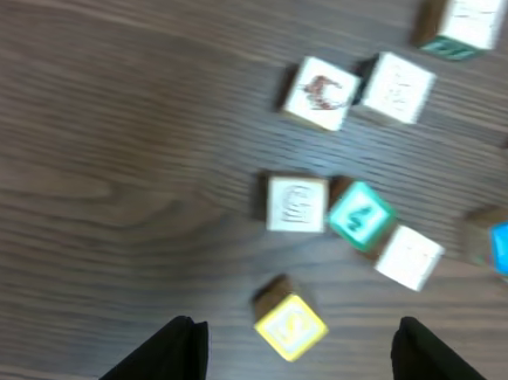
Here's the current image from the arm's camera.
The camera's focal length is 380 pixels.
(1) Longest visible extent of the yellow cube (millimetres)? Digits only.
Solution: 49
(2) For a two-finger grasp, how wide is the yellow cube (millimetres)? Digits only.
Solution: 32
